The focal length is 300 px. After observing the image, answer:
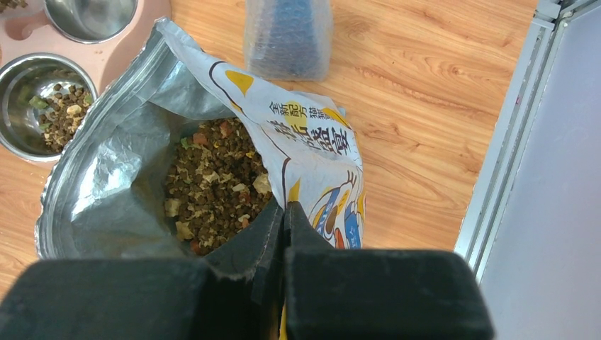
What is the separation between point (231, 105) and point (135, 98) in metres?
0.080

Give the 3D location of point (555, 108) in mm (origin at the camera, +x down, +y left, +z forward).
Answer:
(-94, -401, 468)

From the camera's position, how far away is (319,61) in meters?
0.373

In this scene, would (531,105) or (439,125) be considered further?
(531,105)

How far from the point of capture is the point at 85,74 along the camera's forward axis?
376mm

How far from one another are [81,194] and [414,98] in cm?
41.5

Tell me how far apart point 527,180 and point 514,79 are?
0.159m

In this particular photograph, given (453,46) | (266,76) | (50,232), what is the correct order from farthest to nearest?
(453,46) → (266,76) → (50,232)

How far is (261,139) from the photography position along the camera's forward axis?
0.145m

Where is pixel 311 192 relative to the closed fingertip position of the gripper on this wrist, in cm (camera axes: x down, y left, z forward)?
(-0.5, -1.3, 1.1)

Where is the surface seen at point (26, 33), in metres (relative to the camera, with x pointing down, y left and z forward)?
(-0.170, 0.342, 0.381)

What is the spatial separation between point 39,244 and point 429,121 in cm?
45.3

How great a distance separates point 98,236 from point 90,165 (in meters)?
0.052

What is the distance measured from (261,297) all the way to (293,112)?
0.153 metres

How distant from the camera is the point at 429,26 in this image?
44.4 cm

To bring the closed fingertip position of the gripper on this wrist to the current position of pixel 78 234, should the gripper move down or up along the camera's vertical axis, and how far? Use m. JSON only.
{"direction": "down", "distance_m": 0.027}

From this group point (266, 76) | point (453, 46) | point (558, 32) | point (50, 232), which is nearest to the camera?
point (50, 232)

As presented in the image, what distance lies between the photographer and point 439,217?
0.446 metres

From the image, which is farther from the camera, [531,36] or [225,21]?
[531,36]

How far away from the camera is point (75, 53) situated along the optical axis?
0.376 metres

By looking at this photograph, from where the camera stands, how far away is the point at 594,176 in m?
0.375

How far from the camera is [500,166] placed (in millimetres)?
478

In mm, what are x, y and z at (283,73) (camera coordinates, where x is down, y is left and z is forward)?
(-125, 19, 400)

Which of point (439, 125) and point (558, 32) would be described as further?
point (558, 32)

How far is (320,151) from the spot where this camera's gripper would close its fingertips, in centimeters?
6.5

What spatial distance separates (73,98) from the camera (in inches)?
16.04

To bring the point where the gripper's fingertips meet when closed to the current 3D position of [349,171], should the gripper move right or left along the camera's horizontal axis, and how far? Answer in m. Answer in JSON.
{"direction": "right", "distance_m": 0.044}
